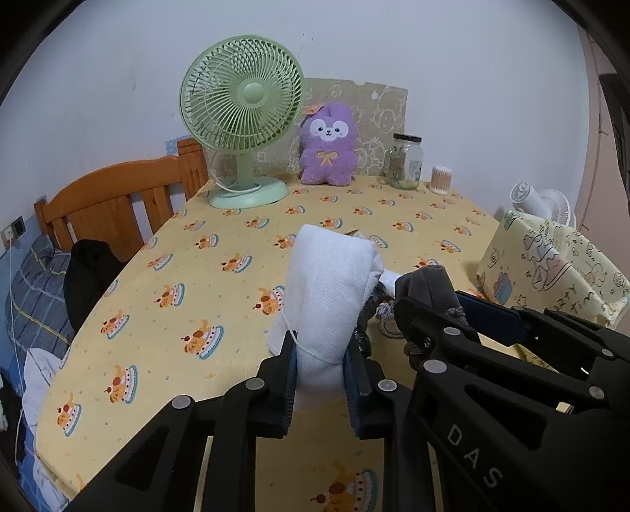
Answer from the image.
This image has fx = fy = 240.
Query: Looking at this photo, what's the depth of the white folded towel at (330, 284)?
Result: 4.0 inches
Query: I need to know: is the spot at (264, 181) nearer the camera than the yellow tablecloth at (176, 275) is?
Result: no
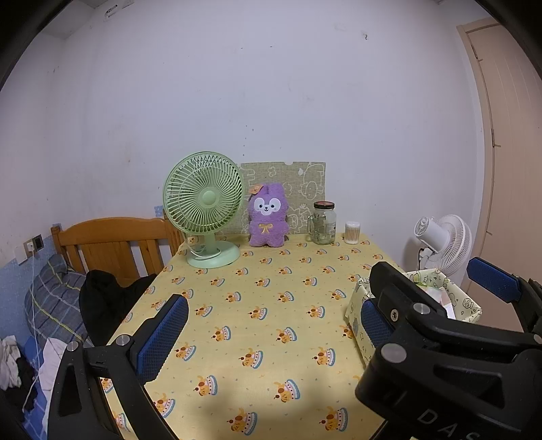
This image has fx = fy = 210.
Query: Looking at this photo, what's the depth of the spot at (251, 243)?
Result: 28.9 inches
Query: I need to know: is the green desk fan at (207, 206) nearer the camera than the wooden headboard at (112, 244) is?
Result: yes
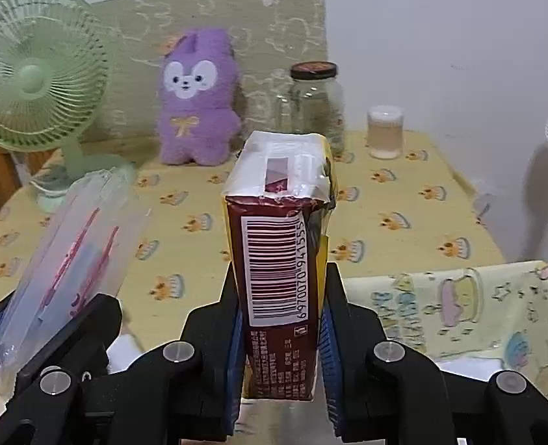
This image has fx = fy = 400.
Query: Looking at this photo, what's the depth of the barcode at (278, 254)?
Result: 3.5 inches
Query: I need to know: is the spot at (301, 419) nearer the camera than the spot at (233, 241) is?
Result: no
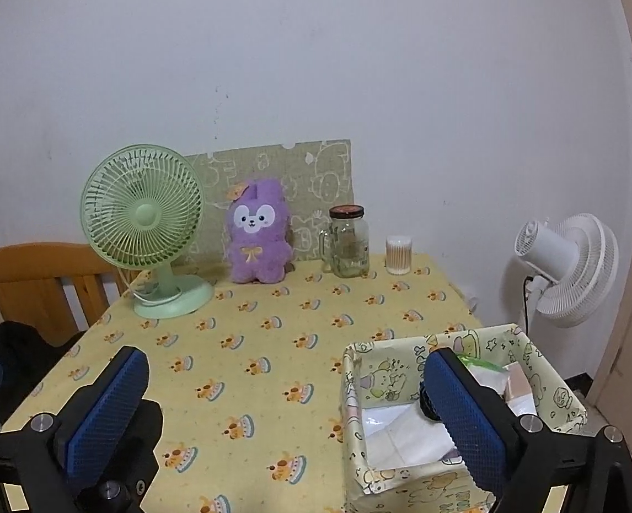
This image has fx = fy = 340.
Query: Looking at this photo, what's the depth of the patterned fabric box at (387, 376)?
Result: 13.2 inches
Query: I need to know: is the spot at (137, 162) nearer the camera than the spot at (367, 414) is?
Result: no
